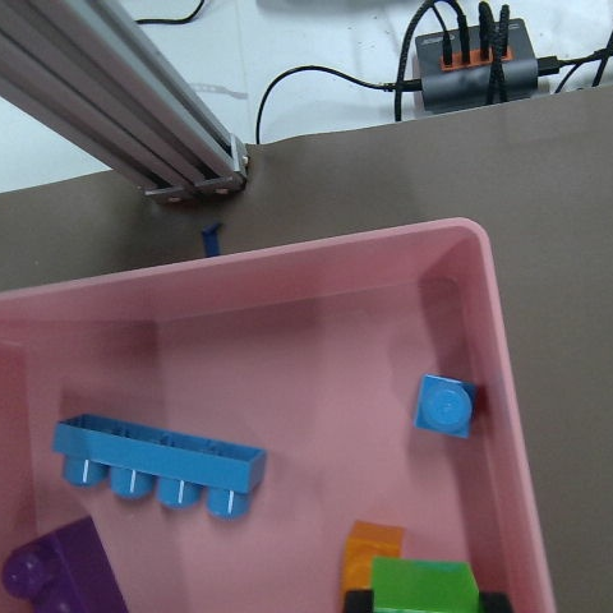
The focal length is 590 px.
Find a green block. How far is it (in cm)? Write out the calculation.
Location: (409, 586)
Endpoints: (372, 584), (476, 584)
Apparent size = 476 - 372 = 104 px
Actual size ~ 2.9 cm
Depth = focal length * actual size / apparent size = 590 * 2.9 / 104 = 16.5 cm
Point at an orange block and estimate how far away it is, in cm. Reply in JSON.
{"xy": [369, 539], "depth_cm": 33.7}
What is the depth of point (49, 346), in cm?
40.8
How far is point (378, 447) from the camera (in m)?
0.377
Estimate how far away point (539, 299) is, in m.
0.380
